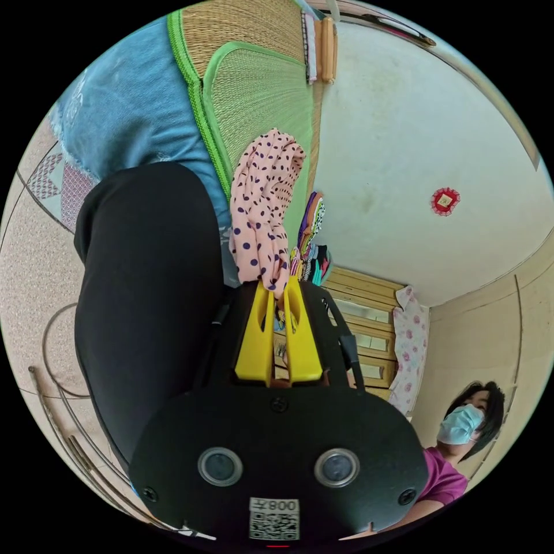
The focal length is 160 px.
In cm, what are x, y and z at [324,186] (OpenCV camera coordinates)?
(45.7, -96.4, 144.8)

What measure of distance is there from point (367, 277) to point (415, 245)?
41.99 inches

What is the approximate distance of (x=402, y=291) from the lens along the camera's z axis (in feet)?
7.911

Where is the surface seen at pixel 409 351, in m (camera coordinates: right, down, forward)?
(2.107, 1.133, 1.967)

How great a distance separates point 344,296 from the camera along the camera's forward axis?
98.55 inches

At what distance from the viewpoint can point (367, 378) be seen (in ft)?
6.439

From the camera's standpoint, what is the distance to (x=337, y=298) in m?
2.492

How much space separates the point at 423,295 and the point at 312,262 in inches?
120.72

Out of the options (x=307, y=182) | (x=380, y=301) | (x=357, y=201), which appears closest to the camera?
(x=307, y=182)

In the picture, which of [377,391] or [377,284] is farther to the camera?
[377,284]

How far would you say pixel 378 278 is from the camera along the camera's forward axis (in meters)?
2.588

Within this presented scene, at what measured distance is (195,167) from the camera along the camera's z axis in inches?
7.20

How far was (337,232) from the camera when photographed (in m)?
2.007

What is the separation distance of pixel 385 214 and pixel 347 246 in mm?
774

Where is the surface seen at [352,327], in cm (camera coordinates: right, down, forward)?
(114.7, 71.2, 231.3)

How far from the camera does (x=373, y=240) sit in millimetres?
1893

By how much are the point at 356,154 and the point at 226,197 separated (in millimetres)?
1417

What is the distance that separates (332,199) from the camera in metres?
1.576

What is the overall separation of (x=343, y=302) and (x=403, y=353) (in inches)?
52.17

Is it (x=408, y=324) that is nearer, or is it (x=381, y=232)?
(x=381, y=232)

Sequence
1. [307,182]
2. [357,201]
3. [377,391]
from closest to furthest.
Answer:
1. [307,182]
2. [357,201]
3. [377,391]

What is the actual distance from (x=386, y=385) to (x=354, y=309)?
1.354 m

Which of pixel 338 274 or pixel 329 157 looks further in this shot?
pixel 338 274
